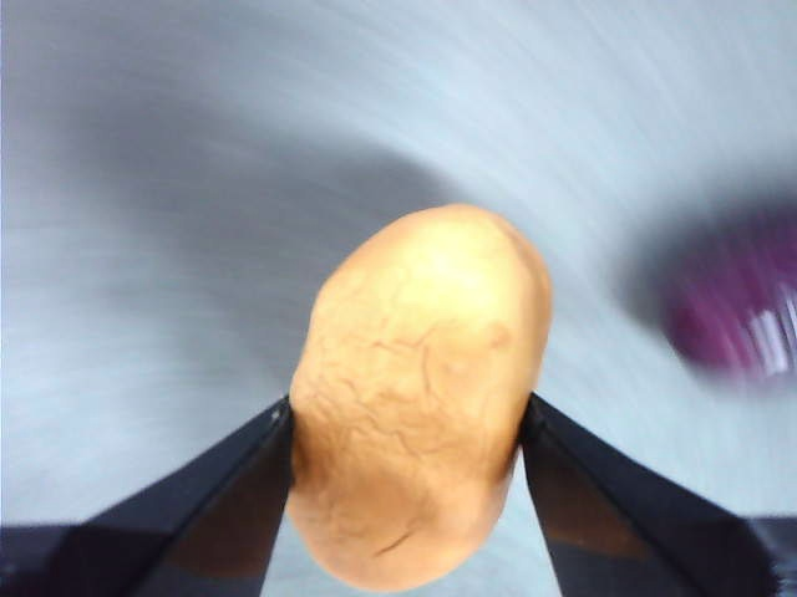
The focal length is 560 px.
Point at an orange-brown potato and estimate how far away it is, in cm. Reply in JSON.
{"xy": [416, 373], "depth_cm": 10.7}
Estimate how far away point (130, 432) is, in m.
0.224
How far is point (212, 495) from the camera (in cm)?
8.6
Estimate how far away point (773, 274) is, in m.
0.150
